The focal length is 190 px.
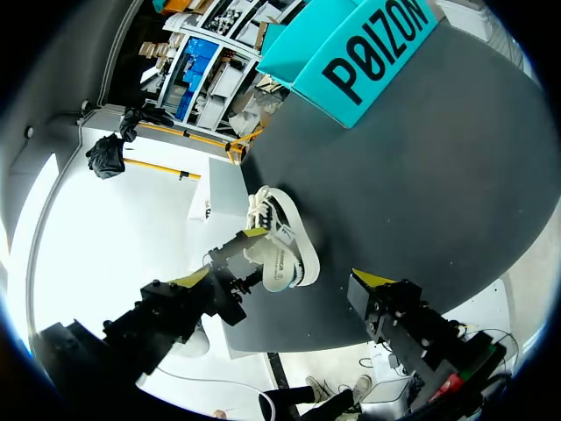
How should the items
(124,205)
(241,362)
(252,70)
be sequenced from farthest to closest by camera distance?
(252,70), (124,205), (241,362)

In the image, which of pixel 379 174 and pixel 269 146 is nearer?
pixel 379 174

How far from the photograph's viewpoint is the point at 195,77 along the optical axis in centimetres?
154.5

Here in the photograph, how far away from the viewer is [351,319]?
25.2 cm

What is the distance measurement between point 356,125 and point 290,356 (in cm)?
177.3

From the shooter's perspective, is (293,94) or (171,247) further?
(171,247)

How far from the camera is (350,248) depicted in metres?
0.288

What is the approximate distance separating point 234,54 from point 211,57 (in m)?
0.274

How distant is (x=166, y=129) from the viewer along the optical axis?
65.83 inches

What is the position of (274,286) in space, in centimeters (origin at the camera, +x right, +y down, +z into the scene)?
(-1.3, 13.6, 30.5)

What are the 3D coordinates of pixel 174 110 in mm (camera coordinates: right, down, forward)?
(-1535, -1413, 2036)

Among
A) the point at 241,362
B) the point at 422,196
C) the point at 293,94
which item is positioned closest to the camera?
the point at 422,196

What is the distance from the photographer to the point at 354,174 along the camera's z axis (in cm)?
30.3

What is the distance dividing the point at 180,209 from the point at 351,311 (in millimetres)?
1766

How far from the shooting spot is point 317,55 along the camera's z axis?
0.641 feet

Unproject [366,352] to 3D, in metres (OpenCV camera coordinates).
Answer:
(0.523, 0.887, 0.795)

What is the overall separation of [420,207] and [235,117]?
2.556m

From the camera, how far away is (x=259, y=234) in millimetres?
312

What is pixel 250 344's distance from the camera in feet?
1.556

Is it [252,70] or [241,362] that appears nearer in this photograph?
[241,362]

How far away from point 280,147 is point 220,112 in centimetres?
201.2

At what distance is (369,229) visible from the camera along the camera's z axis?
266 millimetres

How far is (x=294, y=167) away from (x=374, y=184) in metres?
0.217
